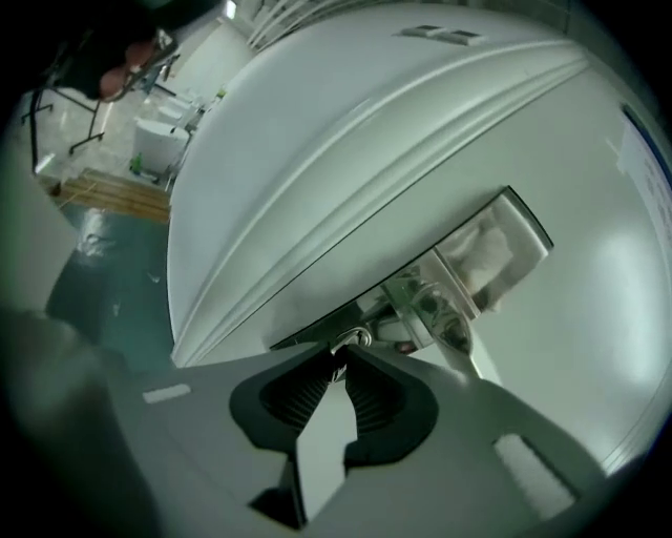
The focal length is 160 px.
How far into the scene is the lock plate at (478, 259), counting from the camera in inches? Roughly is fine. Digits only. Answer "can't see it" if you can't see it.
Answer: 4
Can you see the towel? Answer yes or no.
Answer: No
